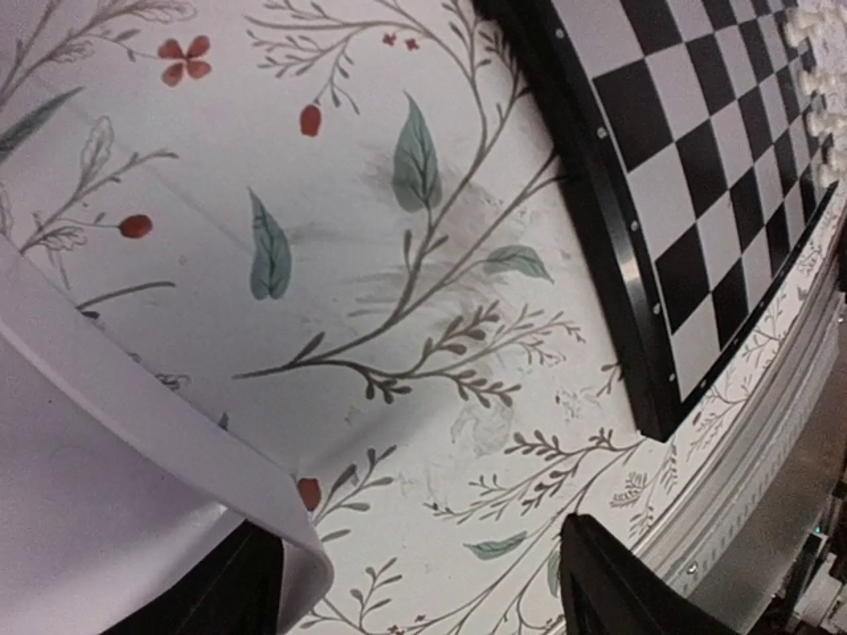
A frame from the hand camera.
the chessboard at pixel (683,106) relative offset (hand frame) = 96 mm to the right; 97 mm up; 91 mm forward
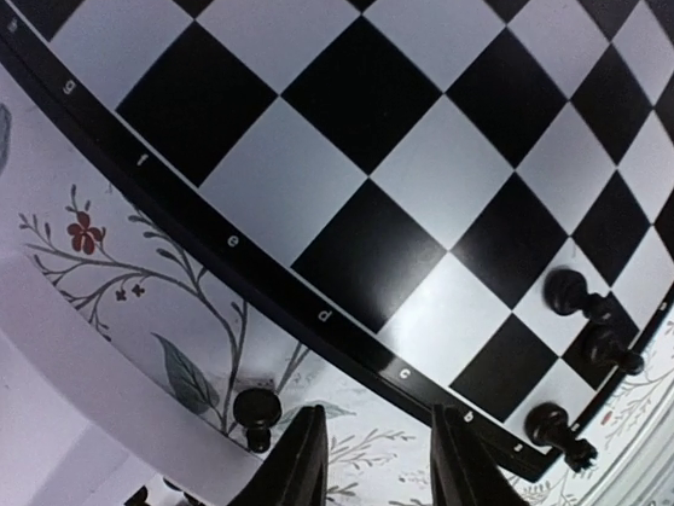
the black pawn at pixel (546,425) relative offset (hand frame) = 61 mm to the right; 39 mm down; 22 mm forward
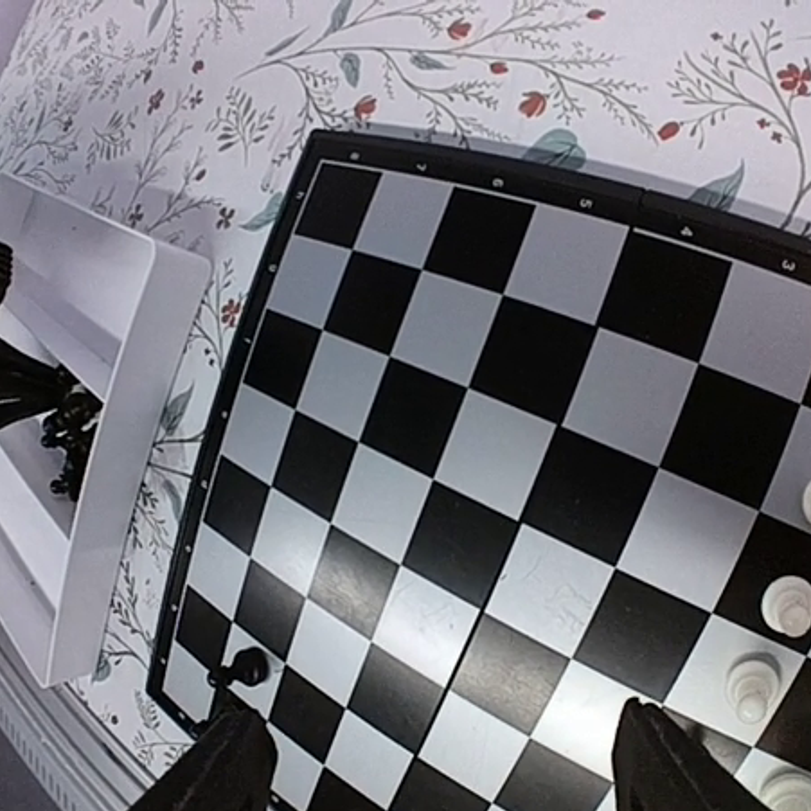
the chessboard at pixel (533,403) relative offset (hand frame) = 30 mm to the right; 16 mm up; 107 mm forward
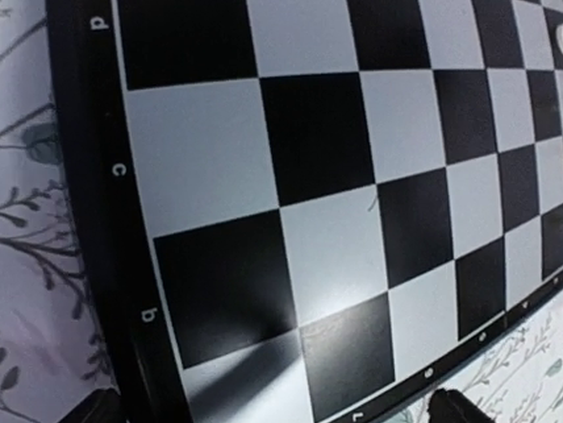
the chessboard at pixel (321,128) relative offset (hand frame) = 11 mm to the right; 52 mm up; 47 mm forward
